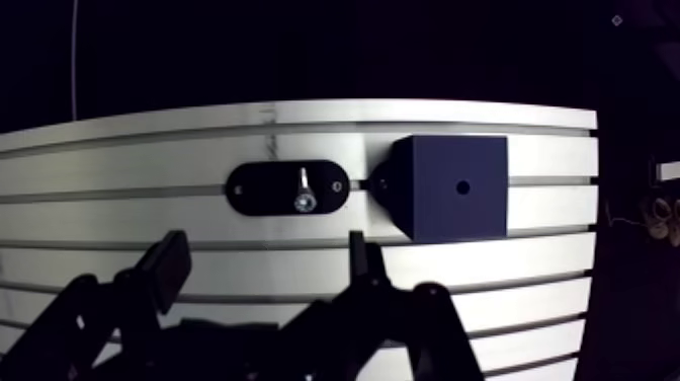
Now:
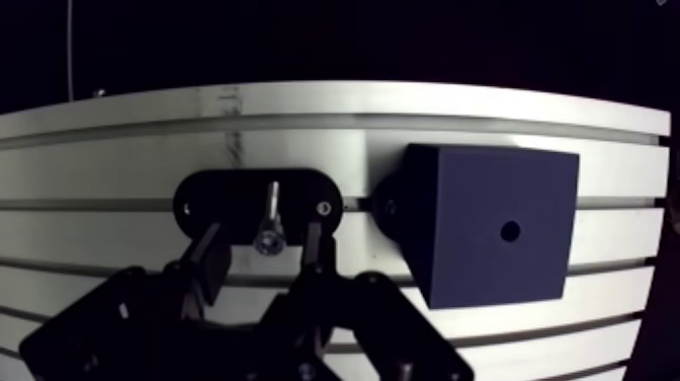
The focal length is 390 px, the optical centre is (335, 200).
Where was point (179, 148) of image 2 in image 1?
[230, 147]
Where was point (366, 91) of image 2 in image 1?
[364, 106]
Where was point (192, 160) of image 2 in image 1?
[240, 156]
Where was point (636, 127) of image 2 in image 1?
[568, 123]
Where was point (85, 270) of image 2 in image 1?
[143, 246]
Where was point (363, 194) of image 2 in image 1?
[363, 177]
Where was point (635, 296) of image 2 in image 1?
[582, 255]
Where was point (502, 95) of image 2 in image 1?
[459, 105]
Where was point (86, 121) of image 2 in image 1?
[152, 127]
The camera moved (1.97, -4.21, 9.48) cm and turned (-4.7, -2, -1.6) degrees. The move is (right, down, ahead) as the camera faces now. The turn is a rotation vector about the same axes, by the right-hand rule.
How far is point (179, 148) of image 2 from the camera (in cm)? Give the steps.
Same point in image 1: (230, 147)
Lens distortion: too large to triangulate
Depth by eye ≈ 22.8 cm
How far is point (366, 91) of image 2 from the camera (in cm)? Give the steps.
Same point in image 1: (364, 106)
Lens distortion: small
Corrected for the turn = (364, 106) rotated by (4.7, 2, 1.6) degrees = (382, 72)
Parallax in y = 72 - 91 = -19 px
Pixels from centre = 72 - 200 = -128 px
Depth = (focal length × move down - pixels from centre × move ahead) / parallax = (390 × (-4.21) - (-128) × 9.48) / (-19) = (-1641.9 - (-1213.44)) / (-19) = -428.46 / (-19) = 22.6 cm
